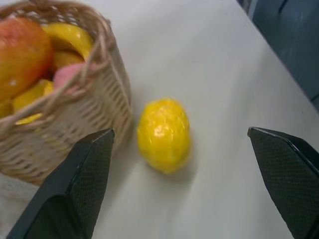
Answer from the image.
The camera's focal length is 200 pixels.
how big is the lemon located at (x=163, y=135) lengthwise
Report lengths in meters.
0.073 meters

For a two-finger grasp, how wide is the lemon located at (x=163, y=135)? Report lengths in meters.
0.050 meters

